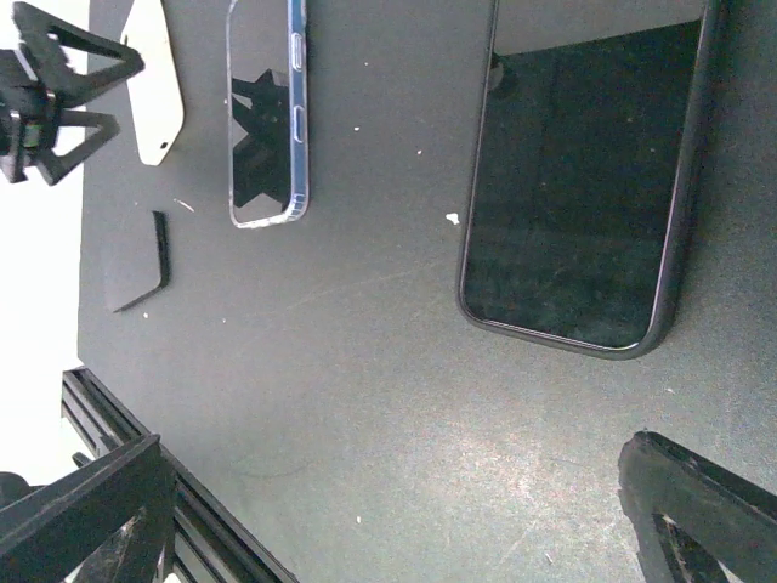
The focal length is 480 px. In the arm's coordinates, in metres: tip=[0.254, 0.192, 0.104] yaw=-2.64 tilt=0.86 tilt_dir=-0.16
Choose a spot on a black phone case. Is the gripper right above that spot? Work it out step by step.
Black phone case: pixel (699, 97)
Where the gripper would land: (582, 392)
Error right in the picture ≈ 0.038 m
Error up in the picture ≈ 0.089 m
Picture right, in the arm's axes = (cos(yaw), sin(yaw)) = (cos(-2.64), sin(-2.64)) = (-0.877, -0.481)
Picture up, in the arm's axes = (-sin(yaw), cos(yaw)) = (0.481, -0.877)
Move = error right * picture right + error up * picture up = 0.038 * (-0.877, -0.481) + 0.089 * (0.481, -0.877) = (0.009, -0.096) m
New position = tip + move = (0.254, 0.192) + (0.009, -0.096) = (0.263, 0.096) m
Distance to move = sqrt(0.009^2 + (-0.096)^2) = 0.096 m
Lined up (within 0.02 m)? 0.096 >= 0.02, so no
